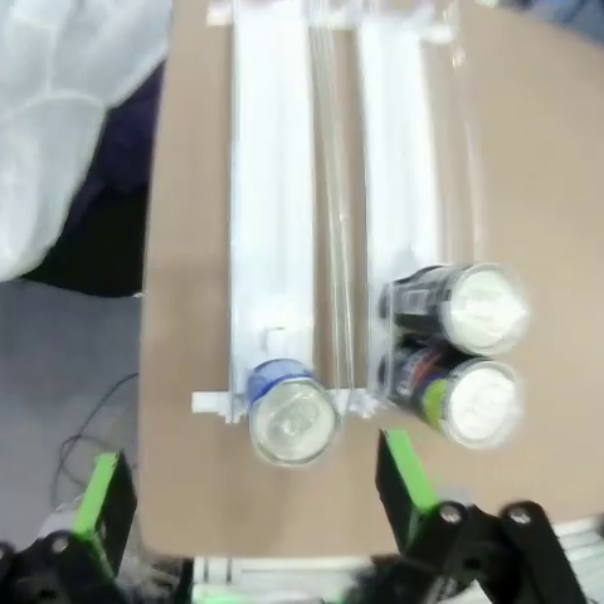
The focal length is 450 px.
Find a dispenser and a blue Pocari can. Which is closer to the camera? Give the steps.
Dispenser: at (269, 188), depth ~ 37.9 cm
Blue Pocari can: at (293, 415), depth ~ 24.6 cm
Depths: 24.6 < 37.9
Answer: blue Pocari can
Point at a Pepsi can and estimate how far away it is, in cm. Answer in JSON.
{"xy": [473, 399], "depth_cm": 24.4}
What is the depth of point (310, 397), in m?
0.245
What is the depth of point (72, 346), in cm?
130.6
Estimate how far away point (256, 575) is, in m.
0.532
